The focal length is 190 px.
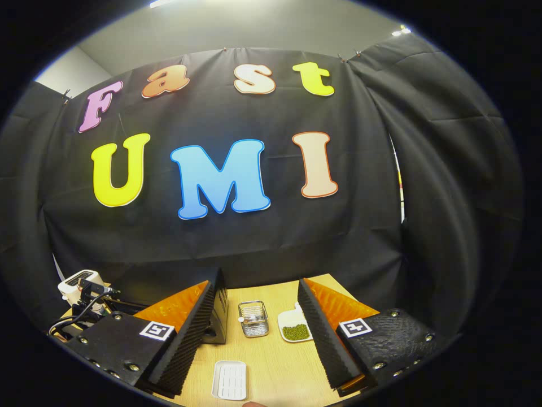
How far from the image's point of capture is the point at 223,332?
0.346m

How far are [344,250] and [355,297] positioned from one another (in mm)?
295

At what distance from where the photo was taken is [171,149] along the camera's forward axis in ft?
1.890

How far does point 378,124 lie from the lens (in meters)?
0.708

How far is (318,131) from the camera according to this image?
27.29 inches

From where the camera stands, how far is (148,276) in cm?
42.2

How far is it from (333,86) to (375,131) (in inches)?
12.99

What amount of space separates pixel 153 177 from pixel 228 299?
59.4cm

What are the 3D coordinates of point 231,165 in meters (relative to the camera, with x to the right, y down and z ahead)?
(-0.140, -0.158, 0.631)

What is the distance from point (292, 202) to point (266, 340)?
0.545m

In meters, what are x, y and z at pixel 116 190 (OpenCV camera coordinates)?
(-0.608, -0.066, 0.521)

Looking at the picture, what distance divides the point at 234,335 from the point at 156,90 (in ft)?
3.629

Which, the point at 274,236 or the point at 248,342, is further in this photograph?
the point at 274,236

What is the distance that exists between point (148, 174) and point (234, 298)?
0.626 meters

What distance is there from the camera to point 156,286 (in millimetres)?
375

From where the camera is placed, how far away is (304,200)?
0.695 metres

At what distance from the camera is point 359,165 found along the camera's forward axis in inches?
28.39

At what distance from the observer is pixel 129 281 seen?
0.370 metres

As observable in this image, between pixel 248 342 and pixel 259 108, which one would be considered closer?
pixel 248 342

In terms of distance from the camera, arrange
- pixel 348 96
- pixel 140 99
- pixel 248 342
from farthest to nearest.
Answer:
pixel 348 96 → pixel 140 99 → pixel 248 342

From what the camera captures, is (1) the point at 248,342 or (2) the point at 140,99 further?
(2) the point at 140,99

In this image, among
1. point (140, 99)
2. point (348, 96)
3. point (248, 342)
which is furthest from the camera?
point (348, 96)

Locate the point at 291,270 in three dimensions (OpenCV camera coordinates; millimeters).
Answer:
(90, 309, 692)
